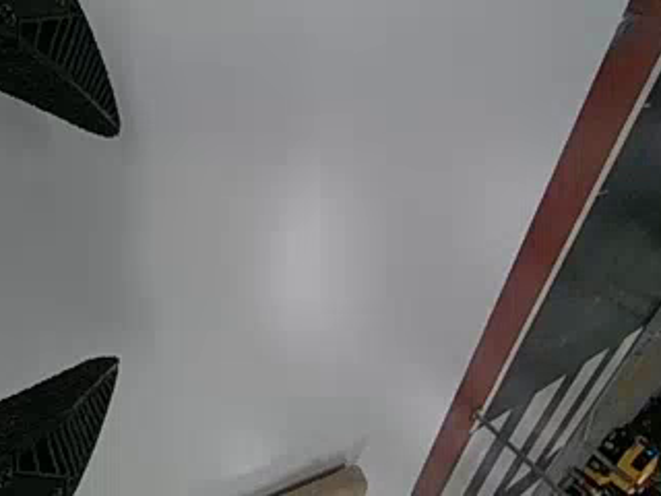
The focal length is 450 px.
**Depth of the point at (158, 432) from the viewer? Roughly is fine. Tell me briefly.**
About 313 millimeters from the camera.

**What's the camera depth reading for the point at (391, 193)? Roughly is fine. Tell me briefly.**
Looks like 335 millimeters.

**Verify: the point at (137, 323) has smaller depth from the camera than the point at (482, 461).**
yes

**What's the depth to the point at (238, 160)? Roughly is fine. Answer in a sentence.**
The camera is 245 millimeters from the point at (238, 160).

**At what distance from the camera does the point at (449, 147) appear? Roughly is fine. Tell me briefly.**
349 millimeters or so.

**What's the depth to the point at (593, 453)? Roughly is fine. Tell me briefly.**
About 7010 millimeters from the camera.

